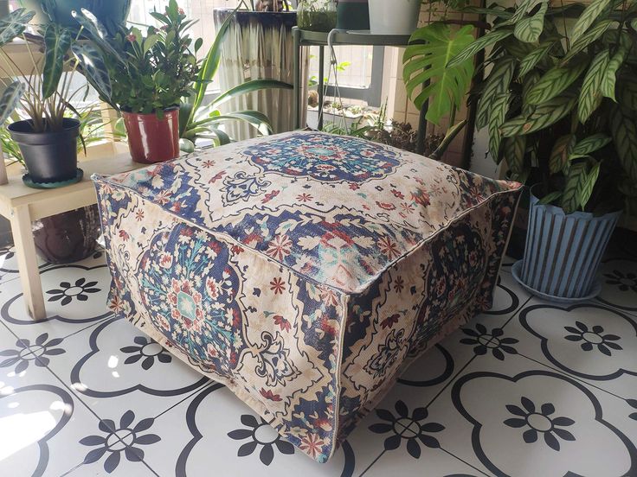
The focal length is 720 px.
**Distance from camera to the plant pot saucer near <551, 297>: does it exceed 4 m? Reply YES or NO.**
NO

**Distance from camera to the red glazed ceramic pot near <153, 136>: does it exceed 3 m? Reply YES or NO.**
NO

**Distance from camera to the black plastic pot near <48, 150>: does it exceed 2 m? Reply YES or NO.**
NO

